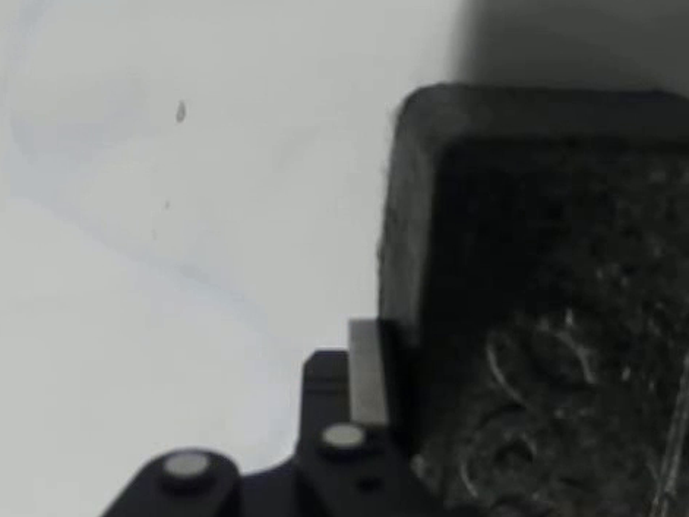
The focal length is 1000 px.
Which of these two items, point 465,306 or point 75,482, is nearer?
point 465,306

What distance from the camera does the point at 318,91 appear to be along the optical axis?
0.579 feet

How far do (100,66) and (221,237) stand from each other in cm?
3.8

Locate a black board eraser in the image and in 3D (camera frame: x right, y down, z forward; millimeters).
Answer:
(581, 227), at (33, -4, 140)

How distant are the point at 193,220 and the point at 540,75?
0.069 meters

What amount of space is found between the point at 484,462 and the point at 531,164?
4.6 cm

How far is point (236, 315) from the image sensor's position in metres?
0.195

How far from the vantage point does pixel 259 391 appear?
20.1cm

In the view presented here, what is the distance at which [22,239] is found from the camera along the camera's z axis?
0.196 m

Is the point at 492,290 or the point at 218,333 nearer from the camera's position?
the point at 492,290

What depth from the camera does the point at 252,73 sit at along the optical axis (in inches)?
6.97

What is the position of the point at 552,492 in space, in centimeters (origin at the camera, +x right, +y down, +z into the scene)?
(3.2, 3.6, 15.3)

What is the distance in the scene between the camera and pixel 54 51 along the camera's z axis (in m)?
0.181

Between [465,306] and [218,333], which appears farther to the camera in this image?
[218,333]

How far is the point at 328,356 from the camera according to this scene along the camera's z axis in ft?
0.525

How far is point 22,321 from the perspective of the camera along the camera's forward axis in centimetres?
20.3

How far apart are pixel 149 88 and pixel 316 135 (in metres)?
0.031

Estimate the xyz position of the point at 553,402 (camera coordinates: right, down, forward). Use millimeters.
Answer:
(31, 21, 149)
